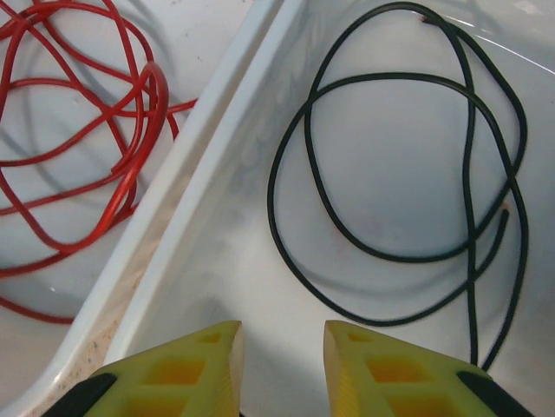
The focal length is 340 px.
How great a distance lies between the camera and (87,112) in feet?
0.547

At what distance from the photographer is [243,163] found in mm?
138

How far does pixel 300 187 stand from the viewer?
0.166 m

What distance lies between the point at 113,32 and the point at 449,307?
0.214 m

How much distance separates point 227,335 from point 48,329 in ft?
0.425

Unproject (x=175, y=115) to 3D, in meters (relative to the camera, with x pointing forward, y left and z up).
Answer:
(0.162, 0.049, 0.046)

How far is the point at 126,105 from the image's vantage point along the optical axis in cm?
16.4

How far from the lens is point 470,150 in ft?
0.543

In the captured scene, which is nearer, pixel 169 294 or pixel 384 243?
pixel 169 294

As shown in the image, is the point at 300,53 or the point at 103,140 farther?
the point at 103,140

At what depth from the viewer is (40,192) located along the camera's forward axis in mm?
164

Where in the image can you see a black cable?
[416,174]

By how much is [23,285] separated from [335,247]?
0.497 ft

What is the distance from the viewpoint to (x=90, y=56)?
168mm

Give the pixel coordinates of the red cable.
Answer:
(87, 130)

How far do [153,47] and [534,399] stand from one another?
0.762 feet

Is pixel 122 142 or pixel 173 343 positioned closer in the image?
pixel 173 343

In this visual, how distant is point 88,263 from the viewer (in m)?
0.162

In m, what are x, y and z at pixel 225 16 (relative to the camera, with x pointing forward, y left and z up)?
(0.171, 0.027, 0.099)
